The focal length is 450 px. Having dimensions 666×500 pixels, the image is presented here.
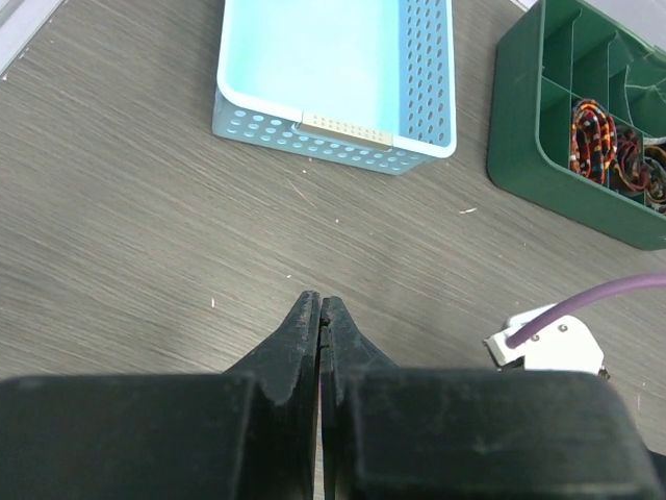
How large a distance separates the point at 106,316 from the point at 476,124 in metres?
0.43

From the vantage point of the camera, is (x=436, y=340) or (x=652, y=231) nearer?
(x=436, y=340)

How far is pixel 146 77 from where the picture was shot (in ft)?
1.26

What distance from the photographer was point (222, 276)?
14.65 inches

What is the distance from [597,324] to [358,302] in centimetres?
31.3

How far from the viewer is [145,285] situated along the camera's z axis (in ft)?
1.14

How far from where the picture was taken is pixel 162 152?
0.38m

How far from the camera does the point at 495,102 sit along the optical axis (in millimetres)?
530

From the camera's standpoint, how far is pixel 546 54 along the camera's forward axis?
0.55 metres

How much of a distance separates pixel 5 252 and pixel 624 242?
2.179 ft

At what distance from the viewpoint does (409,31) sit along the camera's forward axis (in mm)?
485

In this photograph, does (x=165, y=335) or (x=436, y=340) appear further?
(x=436, y=340)

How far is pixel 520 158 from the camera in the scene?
1.510 ft

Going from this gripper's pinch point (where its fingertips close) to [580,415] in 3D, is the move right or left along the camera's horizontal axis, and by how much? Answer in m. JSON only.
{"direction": "right", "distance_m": 0.023}

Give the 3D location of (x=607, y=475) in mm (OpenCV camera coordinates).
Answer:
(18, 15, 30)

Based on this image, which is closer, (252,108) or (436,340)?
(252,108)

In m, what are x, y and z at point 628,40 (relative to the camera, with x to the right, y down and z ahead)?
(0.358, -0.255, 0.548)

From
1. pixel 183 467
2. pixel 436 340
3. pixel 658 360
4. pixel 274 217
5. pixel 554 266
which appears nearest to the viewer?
pixel 183 467

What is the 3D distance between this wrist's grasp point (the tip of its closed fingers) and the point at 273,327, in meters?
0.24

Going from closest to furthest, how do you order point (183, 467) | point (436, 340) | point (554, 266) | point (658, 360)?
point (183, 467), point (436, 340), point (554, 266), point (658, 360)

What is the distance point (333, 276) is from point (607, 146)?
0.34 metres

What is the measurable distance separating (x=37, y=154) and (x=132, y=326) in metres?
0.15

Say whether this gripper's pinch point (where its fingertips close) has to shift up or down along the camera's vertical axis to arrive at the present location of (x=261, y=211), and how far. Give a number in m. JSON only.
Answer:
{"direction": "up", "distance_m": 0.052}

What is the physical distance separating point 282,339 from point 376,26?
0.48 meters

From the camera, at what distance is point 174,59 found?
39.7 cm

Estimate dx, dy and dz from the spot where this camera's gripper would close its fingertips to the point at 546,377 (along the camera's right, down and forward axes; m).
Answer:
(0.022, -0.009, -0.115)

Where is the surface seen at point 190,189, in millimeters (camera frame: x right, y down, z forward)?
(-120, -51, 378)
